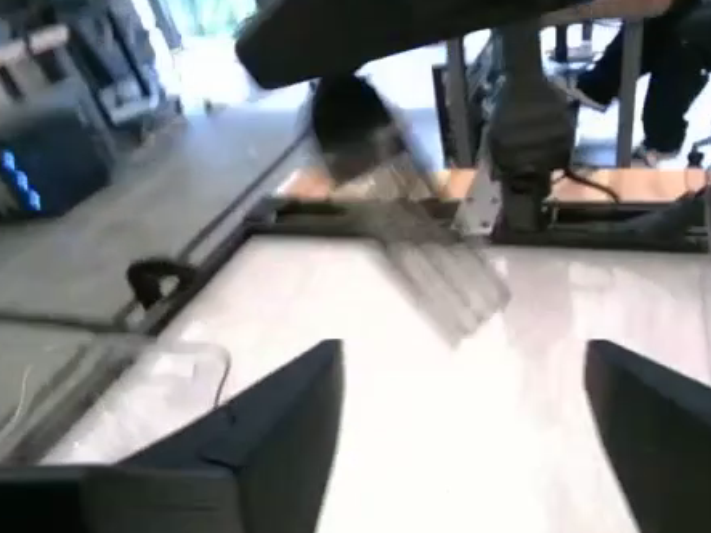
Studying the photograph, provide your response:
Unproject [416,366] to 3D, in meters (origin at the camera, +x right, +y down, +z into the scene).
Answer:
(0.058, 0.094, 0.483)

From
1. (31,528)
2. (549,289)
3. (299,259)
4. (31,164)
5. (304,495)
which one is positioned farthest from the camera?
(31,164)

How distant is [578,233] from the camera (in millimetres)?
567

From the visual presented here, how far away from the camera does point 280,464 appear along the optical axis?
0.237 feet

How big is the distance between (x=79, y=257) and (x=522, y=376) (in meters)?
2.582

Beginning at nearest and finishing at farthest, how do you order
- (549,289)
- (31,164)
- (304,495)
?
(304,495) → (549,289) → (31,164)

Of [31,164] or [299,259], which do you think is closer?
[299,259]

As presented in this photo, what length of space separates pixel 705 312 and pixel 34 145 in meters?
3.297

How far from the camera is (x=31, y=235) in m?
2.861

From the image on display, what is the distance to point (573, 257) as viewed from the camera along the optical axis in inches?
22.71

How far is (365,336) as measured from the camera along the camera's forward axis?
0.530m

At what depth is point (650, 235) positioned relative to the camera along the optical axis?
0.530 meters

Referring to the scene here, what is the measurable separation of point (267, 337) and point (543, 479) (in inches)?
11.88

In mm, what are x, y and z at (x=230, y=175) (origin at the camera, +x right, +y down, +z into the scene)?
(-736, -541, 3220)

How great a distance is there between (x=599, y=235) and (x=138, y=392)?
1.624ft

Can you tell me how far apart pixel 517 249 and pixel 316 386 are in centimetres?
56.3

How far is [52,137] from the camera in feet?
9.983

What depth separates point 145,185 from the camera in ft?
10.705

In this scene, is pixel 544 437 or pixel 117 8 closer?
pixel 544 437

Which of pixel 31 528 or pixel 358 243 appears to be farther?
pixel 358 243

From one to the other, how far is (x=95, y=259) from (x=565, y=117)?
2.514m

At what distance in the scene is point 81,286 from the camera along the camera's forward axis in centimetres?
235.9

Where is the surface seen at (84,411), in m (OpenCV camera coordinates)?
(-0.237, 0.129, 0.485)
